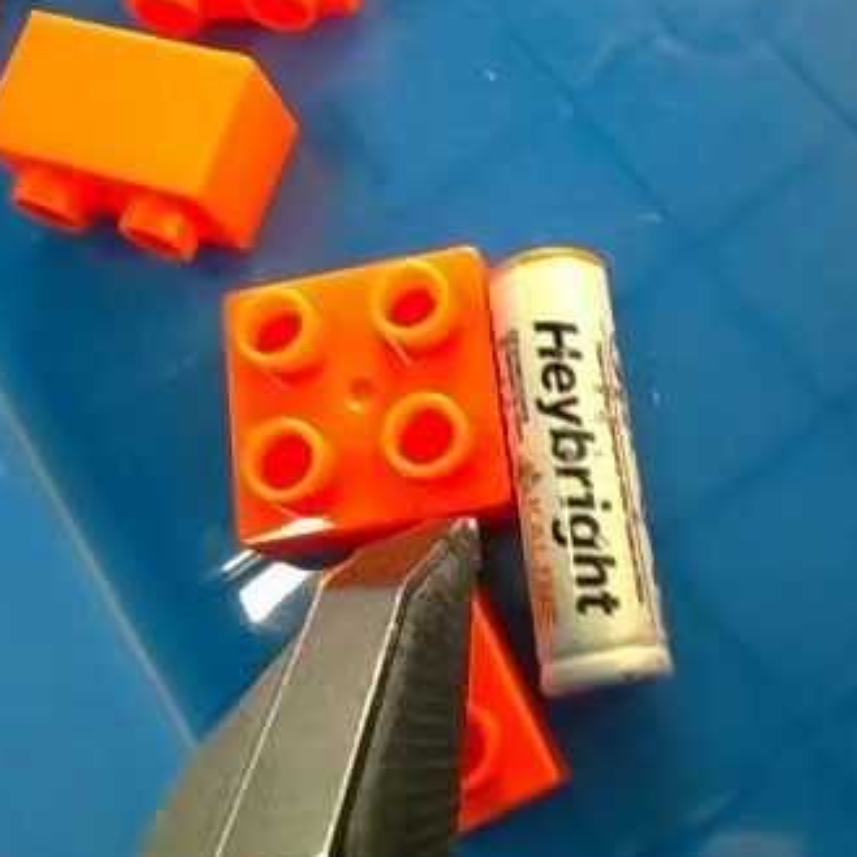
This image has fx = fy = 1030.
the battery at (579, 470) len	5 cm
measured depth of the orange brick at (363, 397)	12 cm
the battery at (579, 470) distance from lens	12 cm
